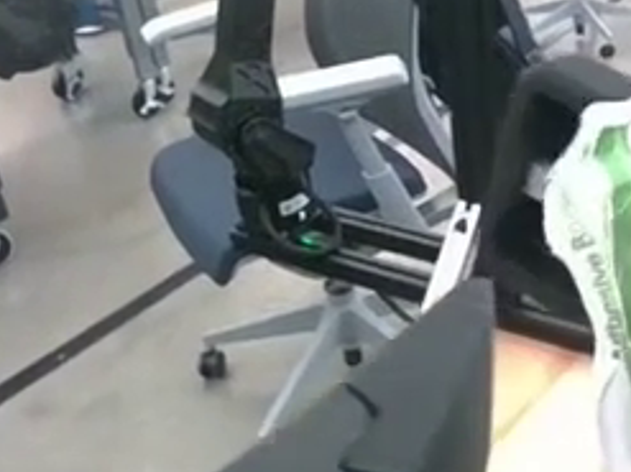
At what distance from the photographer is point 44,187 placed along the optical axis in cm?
306.1

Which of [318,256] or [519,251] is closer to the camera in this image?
[519,251]

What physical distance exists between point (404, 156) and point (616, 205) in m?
1.397

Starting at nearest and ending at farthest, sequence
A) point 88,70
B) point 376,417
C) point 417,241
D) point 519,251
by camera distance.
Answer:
point 376,417 < point 519,251 < point 417,241 < point 88,70

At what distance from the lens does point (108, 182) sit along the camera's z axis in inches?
119.06

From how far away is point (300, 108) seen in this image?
1278 millimetres

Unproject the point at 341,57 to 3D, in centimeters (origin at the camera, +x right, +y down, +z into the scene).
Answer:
(4.9, -32.6, 151.6)

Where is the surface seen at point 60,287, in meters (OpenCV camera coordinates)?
(-0.664, 0.130, 2.446)

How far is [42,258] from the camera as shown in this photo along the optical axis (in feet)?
8.574

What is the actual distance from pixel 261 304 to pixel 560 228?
6.913 ft

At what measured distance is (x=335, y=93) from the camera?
4.223 ft

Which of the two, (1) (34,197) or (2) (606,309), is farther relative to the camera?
(1) (34,197)

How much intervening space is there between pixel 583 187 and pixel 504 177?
10.5 centimetres

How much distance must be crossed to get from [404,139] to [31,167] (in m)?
2.110

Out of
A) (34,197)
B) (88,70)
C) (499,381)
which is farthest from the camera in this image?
(88,70)

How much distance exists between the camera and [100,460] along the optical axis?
5.990 feet

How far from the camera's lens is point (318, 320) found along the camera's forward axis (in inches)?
73.67

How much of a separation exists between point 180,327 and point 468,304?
212.0cm

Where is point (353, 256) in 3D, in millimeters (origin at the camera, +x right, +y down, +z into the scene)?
(35, 17, 726)

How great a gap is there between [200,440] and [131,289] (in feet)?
2.179

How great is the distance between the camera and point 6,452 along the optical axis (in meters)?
1.901

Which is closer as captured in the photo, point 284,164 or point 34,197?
point 284,164

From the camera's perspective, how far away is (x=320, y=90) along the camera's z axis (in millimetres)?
1280
